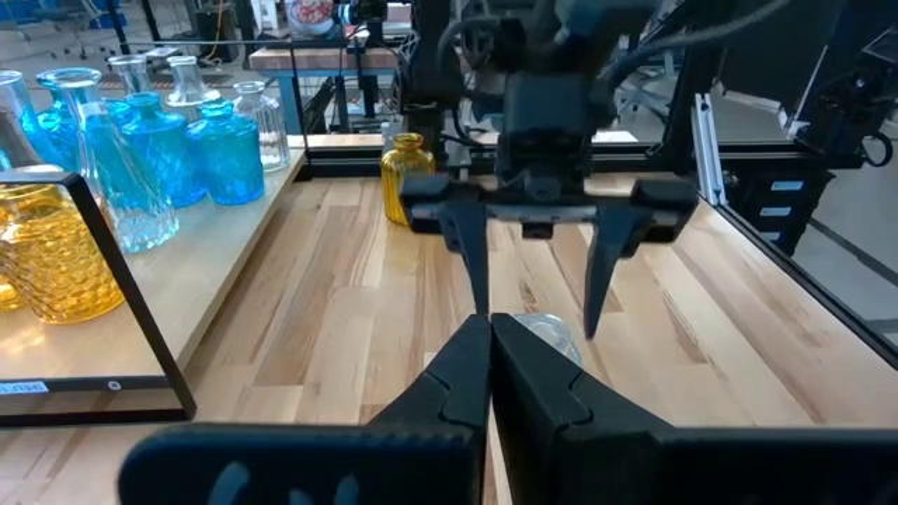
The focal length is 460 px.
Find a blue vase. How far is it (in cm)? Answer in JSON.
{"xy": [222, 135], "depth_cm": 44.1}
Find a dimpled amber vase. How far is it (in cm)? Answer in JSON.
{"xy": [54, 268], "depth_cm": 30.8}
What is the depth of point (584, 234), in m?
0.517
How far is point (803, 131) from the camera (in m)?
0.675
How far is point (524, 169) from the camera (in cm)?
28.7
